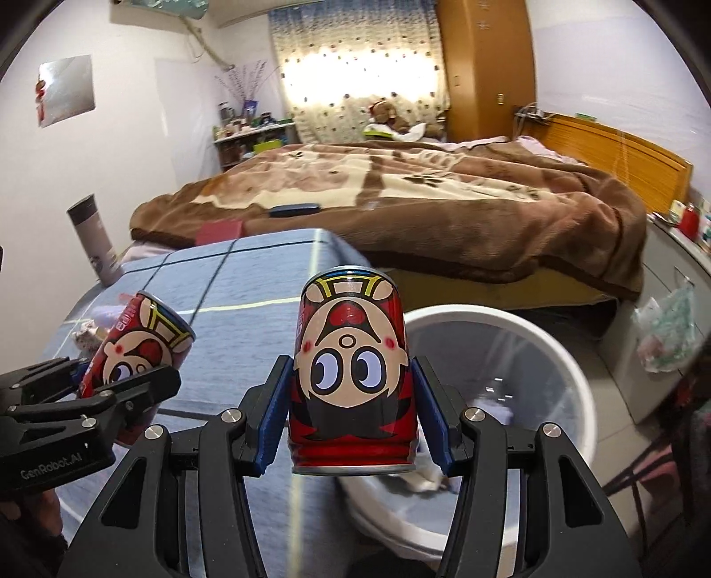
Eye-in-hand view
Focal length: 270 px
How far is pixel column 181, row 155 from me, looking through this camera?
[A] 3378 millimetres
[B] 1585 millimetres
B

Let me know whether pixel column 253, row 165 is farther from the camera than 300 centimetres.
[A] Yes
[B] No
B

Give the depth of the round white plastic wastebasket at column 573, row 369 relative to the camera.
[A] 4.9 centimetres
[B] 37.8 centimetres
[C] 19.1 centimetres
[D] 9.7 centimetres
C

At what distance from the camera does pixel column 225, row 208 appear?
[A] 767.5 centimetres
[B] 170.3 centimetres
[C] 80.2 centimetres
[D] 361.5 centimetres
C

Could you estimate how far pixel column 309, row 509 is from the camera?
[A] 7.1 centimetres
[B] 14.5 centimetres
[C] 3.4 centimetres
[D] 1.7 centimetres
B

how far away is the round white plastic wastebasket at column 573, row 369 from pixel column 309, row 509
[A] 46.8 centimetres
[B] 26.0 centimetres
B

